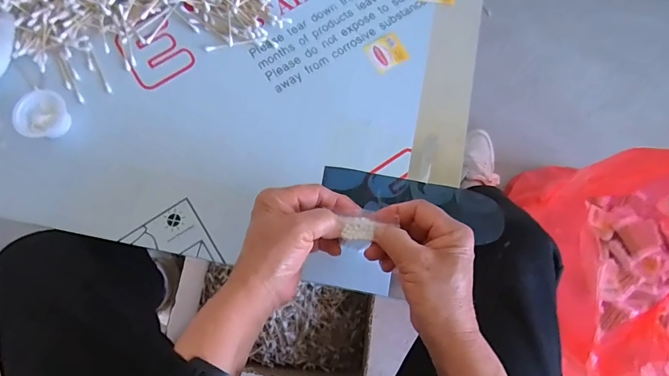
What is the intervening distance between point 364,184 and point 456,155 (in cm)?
10.9

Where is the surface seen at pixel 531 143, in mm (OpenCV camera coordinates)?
(460, -104, 946)

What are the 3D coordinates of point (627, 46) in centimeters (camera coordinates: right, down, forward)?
(70.3, -33.9, 97.2)

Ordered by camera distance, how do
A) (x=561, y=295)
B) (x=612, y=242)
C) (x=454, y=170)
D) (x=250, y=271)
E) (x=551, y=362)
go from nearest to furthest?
(x=250, y=271)
(x=551, y=362)
(x=454, y=170)
(x=561, y=295)
(x=612, y=242)

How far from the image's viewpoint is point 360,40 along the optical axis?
1.582 ft

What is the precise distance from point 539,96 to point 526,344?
0.76 meters

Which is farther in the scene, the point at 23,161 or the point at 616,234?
the point at 616,234

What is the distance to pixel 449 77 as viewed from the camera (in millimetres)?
470

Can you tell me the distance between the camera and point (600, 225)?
0.76 m

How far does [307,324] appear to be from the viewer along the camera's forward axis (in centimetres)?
74.8

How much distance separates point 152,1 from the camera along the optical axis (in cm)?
48.1

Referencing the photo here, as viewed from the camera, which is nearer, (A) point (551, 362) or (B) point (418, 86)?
(A) point (551, 362)

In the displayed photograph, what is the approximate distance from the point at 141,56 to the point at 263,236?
0.31 m

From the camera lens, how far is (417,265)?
1.006 feet

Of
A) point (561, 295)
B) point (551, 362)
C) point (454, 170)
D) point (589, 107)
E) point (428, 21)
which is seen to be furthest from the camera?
point (589, 107)

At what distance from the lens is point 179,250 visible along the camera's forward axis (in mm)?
426

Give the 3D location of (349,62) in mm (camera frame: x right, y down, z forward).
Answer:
(18, -148, 476)

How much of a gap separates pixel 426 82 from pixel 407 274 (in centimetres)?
25.1

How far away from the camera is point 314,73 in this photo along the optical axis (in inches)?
18.72

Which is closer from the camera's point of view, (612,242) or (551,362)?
(551,362)

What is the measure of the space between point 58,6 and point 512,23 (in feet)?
3.15

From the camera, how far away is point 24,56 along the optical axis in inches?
18.57

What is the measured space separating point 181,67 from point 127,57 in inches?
2.47
